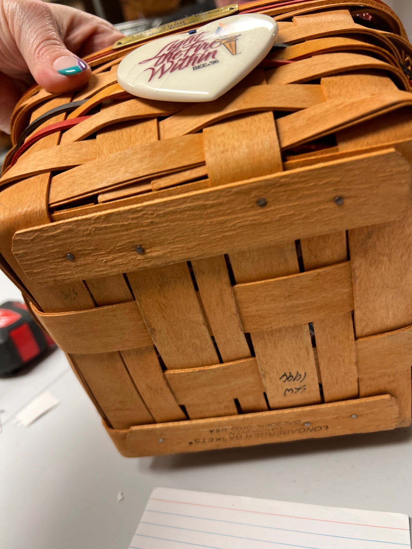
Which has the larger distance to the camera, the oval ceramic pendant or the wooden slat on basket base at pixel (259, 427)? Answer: the wooden slat on basket base
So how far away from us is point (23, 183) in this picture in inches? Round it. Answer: 8 inches
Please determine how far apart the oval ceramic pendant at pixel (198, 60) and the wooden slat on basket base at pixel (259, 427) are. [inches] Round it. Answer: 6 inches
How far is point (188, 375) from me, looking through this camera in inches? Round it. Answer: 9 inches
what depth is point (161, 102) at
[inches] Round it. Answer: 8 inches
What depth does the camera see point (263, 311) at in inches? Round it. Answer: 8 inches
